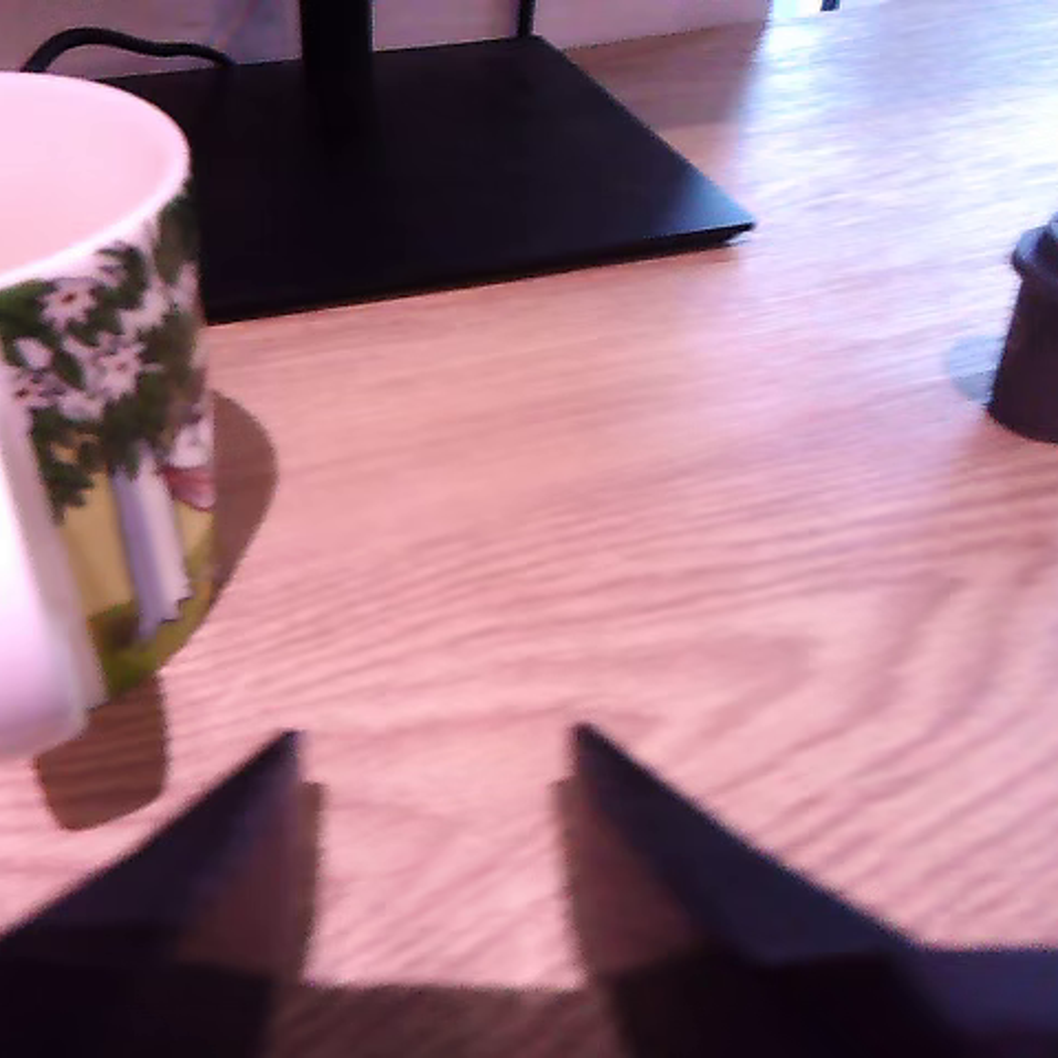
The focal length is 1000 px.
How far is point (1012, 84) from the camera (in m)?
0.395
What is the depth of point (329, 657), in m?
0.177
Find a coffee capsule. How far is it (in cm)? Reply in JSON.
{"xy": [1045, 329], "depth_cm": 20.4}
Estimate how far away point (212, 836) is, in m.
0.101
